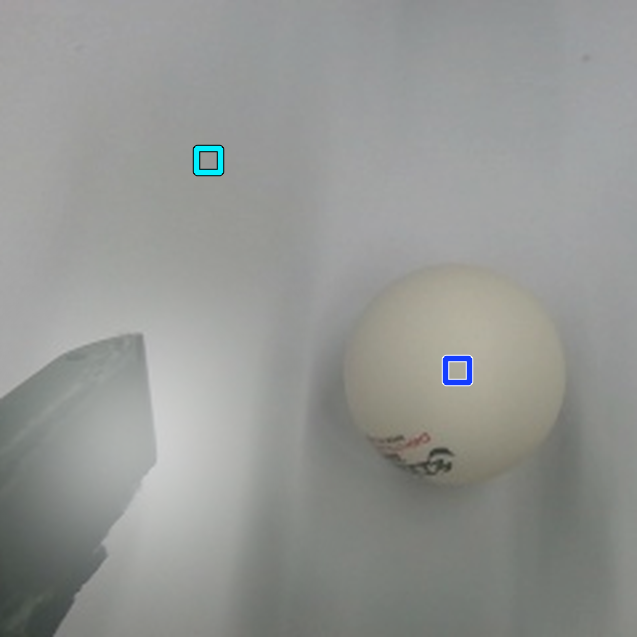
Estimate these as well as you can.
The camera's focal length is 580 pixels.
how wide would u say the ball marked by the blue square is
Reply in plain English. The estimated width of the ball marked by the blue square is 37mm.
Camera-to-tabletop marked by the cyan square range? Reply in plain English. The distance between the lens and the tabletop marked by the cyan square is 148mm.
